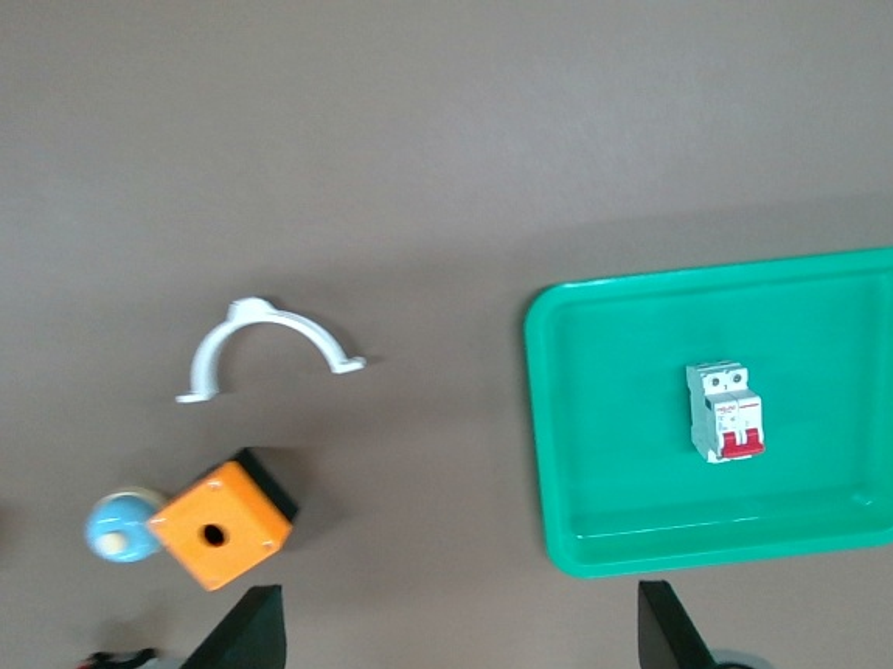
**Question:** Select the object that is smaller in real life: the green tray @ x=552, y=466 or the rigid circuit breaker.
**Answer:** rigid circuit breaker

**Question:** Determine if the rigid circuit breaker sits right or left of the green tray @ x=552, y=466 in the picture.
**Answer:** right

